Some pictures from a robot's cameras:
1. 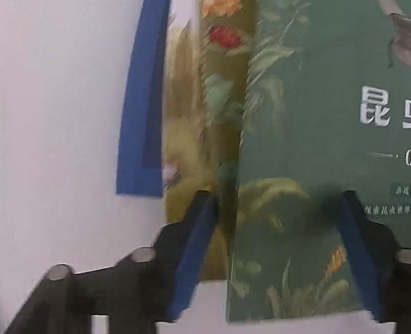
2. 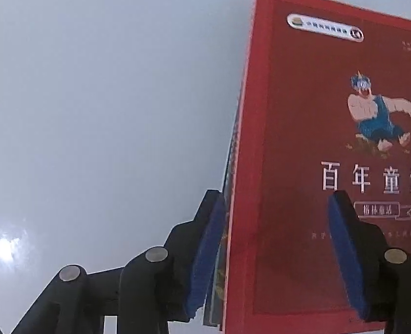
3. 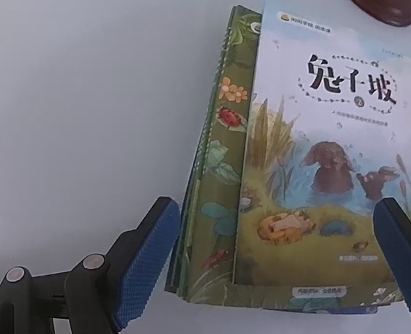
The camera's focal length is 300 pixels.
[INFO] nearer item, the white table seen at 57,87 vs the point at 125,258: point at 125,258
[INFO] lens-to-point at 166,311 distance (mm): 200
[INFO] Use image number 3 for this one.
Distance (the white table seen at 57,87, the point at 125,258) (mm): 208
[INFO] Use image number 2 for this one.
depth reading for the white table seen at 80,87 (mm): 212
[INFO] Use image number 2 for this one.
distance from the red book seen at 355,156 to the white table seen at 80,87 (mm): 198
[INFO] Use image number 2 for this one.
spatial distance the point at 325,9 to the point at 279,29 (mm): 42
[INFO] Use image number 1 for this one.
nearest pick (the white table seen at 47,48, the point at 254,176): point at 254,176
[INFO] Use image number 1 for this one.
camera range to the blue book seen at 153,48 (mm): 150
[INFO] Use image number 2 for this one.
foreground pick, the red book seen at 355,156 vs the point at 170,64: red book seen at 355,156
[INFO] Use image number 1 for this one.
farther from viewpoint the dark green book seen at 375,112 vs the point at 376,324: point at 376,324
